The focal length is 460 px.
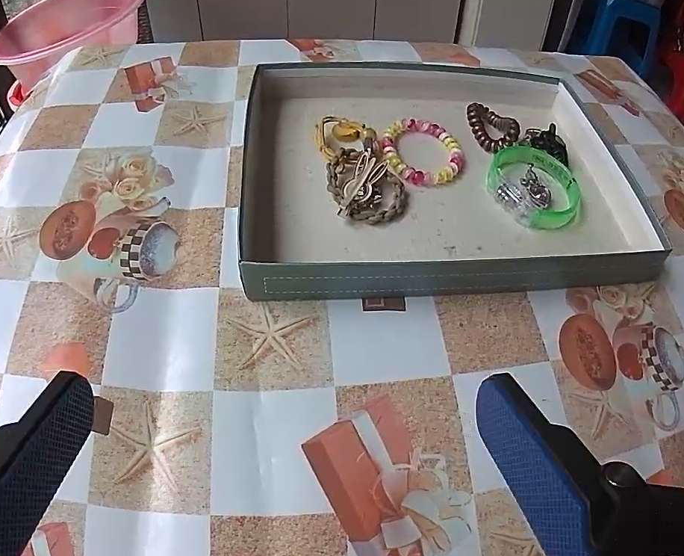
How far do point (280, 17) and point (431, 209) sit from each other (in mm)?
1316

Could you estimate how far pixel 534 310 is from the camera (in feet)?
0.893

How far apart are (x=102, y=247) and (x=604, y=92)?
1.730 ft

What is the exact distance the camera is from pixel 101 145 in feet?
1.068

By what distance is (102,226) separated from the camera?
11.01 inches

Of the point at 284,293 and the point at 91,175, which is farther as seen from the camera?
the point at 91,175

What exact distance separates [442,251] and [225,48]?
1.081 ft

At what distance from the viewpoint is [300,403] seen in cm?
23.0

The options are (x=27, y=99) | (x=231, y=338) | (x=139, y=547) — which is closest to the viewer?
(x=139, y=547)

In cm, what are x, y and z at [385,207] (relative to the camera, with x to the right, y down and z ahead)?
(3.0, -4.7, 30.6)

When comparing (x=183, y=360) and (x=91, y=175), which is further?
(x=91, y=175)

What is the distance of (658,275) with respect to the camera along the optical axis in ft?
0.967

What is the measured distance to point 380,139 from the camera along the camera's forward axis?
350 mm

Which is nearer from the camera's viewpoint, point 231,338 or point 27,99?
point 231,338

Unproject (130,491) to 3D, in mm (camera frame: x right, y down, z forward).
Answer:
(-100, 107, 192)

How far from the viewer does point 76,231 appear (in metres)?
0.273

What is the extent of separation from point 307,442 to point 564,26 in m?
1.580

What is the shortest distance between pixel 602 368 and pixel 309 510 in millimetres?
189

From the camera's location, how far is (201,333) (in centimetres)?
24.8

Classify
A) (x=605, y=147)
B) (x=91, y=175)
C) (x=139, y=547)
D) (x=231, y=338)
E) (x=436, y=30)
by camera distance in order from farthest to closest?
(x=436, y=30), (x=605, y=147), (x=91, y=175), (x=231, y=338), (x=139, y=547)

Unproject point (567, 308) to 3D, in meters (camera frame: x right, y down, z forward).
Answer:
(0.147, 0.021, 0.274)

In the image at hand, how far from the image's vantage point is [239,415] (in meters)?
0.223

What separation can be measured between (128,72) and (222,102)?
0.390ft
